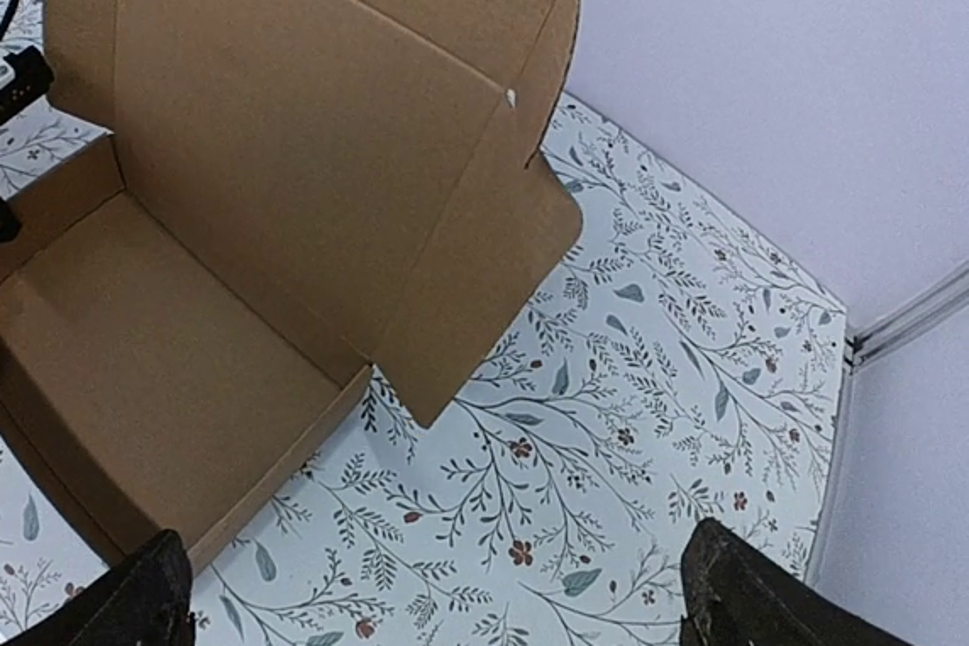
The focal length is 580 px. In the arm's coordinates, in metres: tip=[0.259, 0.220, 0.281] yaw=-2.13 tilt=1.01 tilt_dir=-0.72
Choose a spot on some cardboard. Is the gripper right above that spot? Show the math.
Cardboard: at (319, 51)
Going straight down, the gripper lands at: (328, 584)
Gap right in the image ≈ -0.034 m
Gap up in the image ≈ 0.198 m
Image right, in the arm's axes = (cos(yaw), sin(yaw)) = (cos(-2.13), sin(-2.13)) = (-0.531, -0.848)
Image up, in the arm's axes = (-sin(yaw), cos(yaw)) = (0.848, -0.531)
Move = gap right × image right + gap up × image up = -0.034 × (-0.531, -0.848) + 0.198 × (0.848, -0.531) = (0.186, -0.076) m
New position = tip + move = (0.259, 0.220) + (0.186, -0.076) = (0.445, 0.144) m
Length of the move = √(0.186² + (-0.076)²) = 0.201 m
Lined up (within 0.02 m)? 0.201 ≥ 0.02, so no
